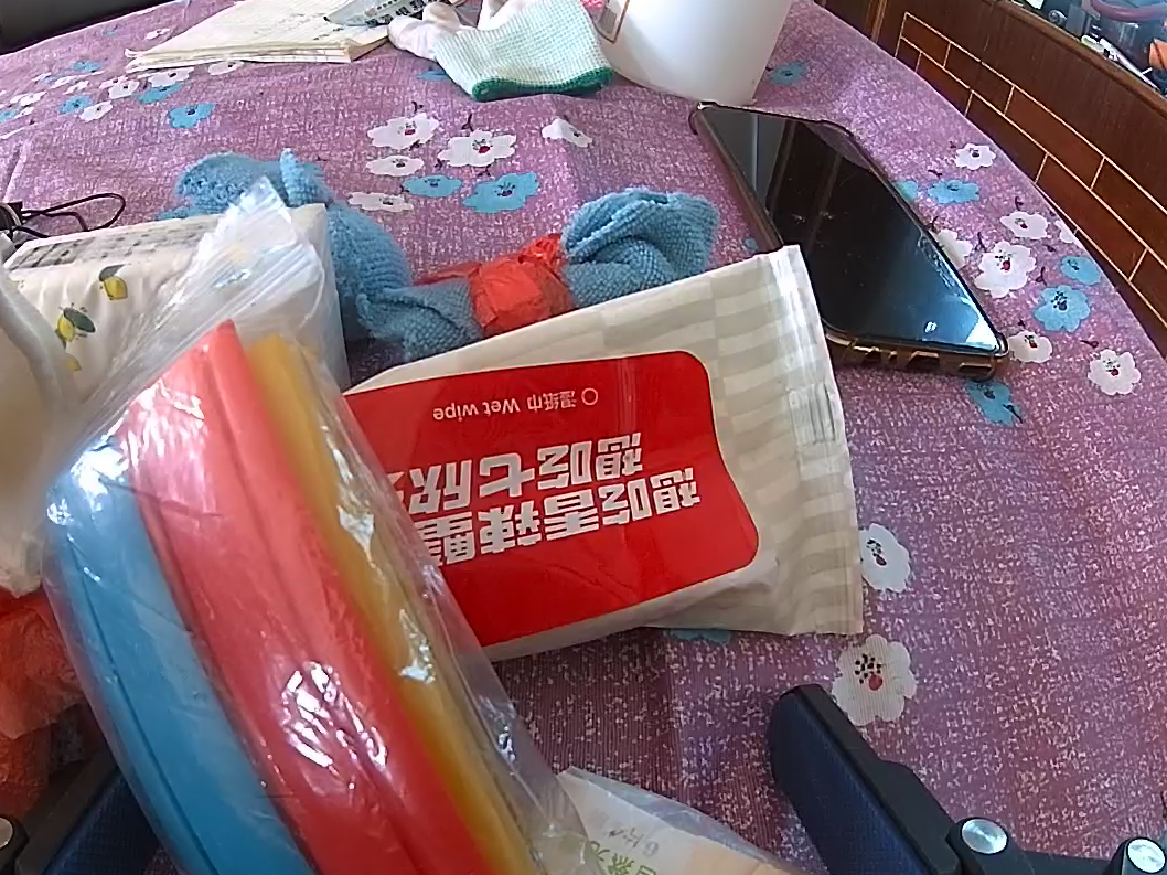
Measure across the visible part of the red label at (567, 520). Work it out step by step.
Physical span: about 4.0 cm
Opposite edges: (521, 367), (597, 616)
Span in the image = sqrt((597 - 521)^2 + (616 - 367)^2) = 260 px
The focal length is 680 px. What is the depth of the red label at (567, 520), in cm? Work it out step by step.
Distance from the camera = focal length * physical span / span in the image = 680 * 4.0 / 260 = 10.5 cm
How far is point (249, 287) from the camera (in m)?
0.106
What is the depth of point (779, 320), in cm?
11.7
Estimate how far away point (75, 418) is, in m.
0.109
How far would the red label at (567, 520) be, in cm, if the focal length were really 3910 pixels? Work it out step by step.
Distance from the camera = focal length * physical span / span in the image = 3910 * 4.0 / 260 = 60.2 cm
